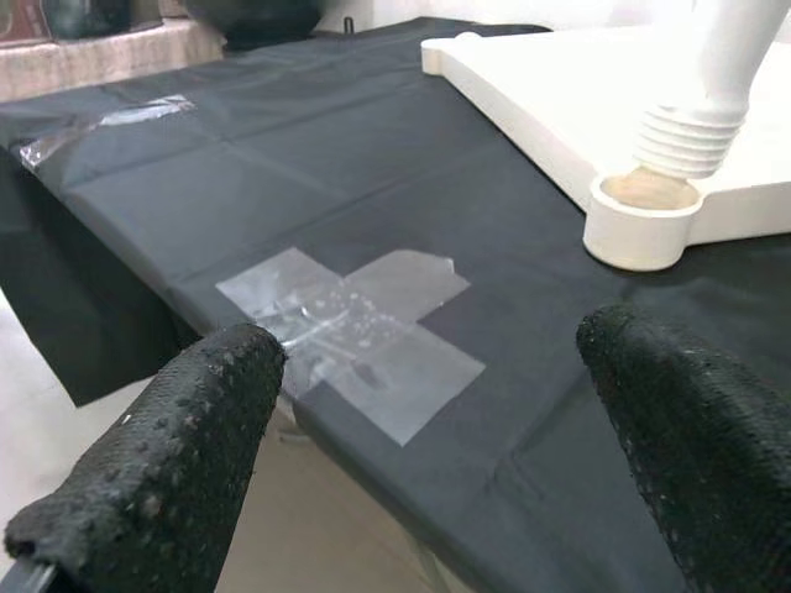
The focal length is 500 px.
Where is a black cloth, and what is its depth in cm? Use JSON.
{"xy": [141, 518], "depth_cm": 5.6}
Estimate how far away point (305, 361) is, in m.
0.236
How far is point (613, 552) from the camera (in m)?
0.152
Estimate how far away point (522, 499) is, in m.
0.168
